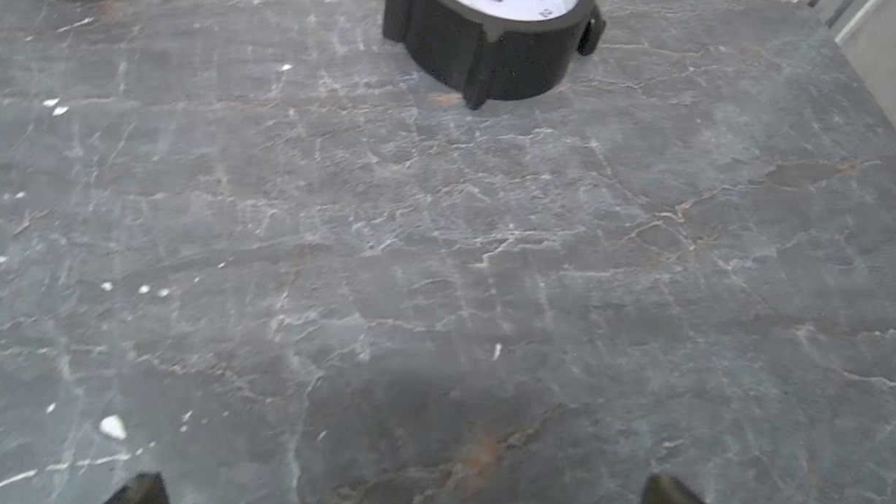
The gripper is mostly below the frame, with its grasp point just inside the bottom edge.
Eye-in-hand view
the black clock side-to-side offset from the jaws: 0.041 meters right.
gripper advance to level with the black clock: 0.215 meters.
